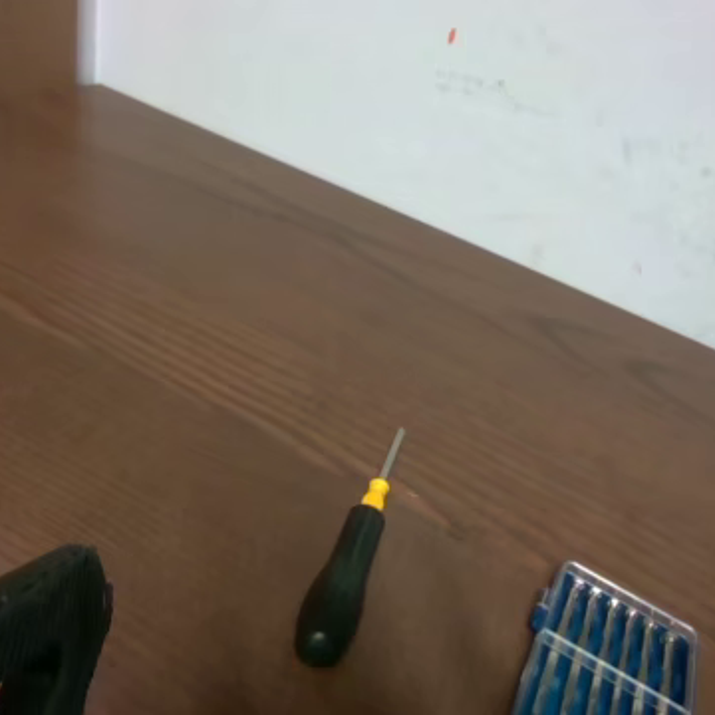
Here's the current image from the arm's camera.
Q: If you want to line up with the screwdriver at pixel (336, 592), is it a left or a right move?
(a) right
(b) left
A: b
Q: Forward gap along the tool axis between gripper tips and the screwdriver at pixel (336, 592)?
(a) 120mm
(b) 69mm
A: a
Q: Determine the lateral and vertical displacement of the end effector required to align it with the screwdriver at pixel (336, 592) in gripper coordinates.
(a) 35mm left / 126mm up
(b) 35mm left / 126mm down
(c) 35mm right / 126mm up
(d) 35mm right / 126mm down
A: b
